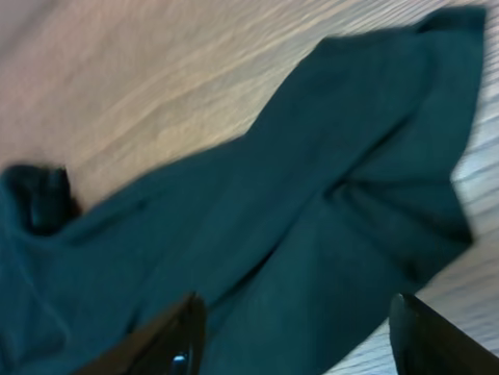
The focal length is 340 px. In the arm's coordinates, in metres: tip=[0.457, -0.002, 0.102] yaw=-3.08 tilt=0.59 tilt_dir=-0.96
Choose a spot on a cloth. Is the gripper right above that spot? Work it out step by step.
Cloth: at (303, 222)
Going straight down, the gripper lands at: (358, 258)
Gap right in the picture ≈ -0.034 m
Gap up in the picture ≈ 0.020 m
Picture right, in the arm's axes = (cos(yaw), sin(yaw)) = (cos(-3.08), sin(-3.08)) = (-0.998, -0.062)
Picture up, in the arm's axes = (-sin(yaw), cos(yaw)) = (0.062, -0.998)
Move = gap right × picture right + gap up × picture up = -0.034 × (-0.998, -0.062) + 0.020 × (0.062, -0.998) = (0.035, -0.018) m
New position = tip + move = (0.457, -0.002) + (0.035, -0.018) = (0.492, -0.020) m
Distance to move = √(0.035² + (-0.018)²) = 0.039 m
Lined up (within 0.02 m)? 0.039 ≥ 0.02, so no
